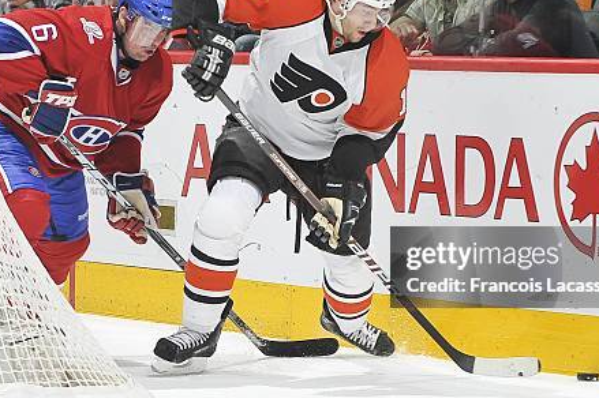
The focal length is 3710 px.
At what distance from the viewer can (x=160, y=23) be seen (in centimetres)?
983

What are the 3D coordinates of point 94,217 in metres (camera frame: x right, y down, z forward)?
(-0.72, 0.06, 13.08)

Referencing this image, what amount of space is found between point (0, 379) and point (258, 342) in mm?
2859

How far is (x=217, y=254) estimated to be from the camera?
989 cm

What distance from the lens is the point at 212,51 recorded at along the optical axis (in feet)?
31.9

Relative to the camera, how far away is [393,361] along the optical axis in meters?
10.7

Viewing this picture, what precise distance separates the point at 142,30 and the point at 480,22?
1.28 meters

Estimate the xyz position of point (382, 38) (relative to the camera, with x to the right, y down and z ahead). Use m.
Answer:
(0.22, -0.43, 9.94)

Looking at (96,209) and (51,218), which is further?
(96,209)

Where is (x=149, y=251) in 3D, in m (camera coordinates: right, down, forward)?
(-0.50, 0.18, 12.46)

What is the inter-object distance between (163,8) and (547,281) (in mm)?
1357

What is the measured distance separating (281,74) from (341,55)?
0.79ft

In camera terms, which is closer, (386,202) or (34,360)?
(34,360)

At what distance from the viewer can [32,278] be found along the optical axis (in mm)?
8223

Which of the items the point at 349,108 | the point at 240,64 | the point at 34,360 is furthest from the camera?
the point at 240,64

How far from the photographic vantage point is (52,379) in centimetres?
801

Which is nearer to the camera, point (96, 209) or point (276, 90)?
point (276, 90)

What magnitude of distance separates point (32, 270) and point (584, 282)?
2.28 meters

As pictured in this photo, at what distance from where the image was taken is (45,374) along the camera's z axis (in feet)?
26.2

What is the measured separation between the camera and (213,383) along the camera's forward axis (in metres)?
9.86

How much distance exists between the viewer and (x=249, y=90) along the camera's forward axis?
10.4 meters

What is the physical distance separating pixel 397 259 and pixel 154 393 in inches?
65.2

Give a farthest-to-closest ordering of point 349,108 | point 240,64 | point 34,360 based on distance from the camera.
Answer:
1. point 240,64
2. point 349,108
3. point 34,360
